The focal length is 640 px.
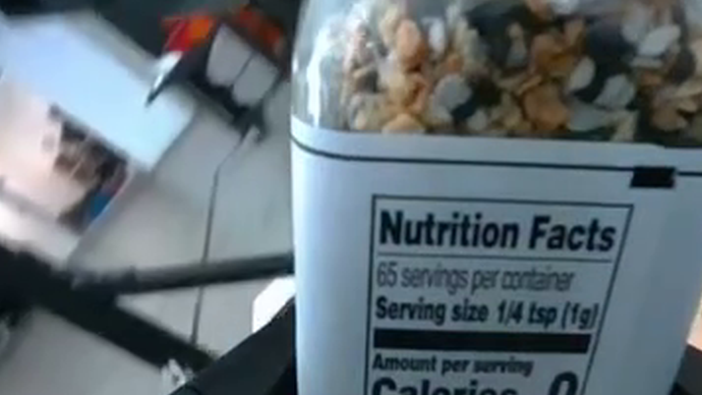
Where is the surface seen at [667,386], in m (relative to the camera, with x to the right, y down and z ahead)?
(0.034, 0.020, 0.065)

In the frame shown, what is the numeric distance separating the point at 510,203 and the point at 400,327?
0.017 m

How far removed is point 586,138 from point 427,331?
0.077 ft

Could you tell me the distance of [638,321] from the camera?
0.060 m

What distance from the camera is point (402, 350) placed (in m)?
0.063

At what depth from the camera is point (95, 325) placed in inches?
25.63

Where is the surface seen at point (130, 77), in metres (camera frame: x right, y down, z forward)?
(-1.592, -0.866, 4.726)

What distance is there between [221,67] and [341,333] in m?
2.728

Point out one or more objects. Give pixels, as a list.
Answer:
- clear seasoning jar (524, 217)

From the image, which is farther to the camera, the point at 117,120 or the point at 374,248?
the point at 117,120

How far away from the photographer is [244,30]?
2630 mm

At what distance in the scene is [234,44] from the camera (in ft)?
8.664

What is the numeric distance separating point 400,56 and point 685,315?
0.123ft

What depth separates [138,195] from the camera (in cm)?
478.9

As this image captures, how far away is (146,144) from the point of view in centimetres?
481.3

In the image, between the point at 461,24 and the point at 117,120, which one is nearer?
the point at 461,24

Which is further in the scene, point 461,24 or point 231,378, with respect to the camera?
point 231,378

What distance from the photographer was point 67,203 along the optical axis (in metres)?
4.743
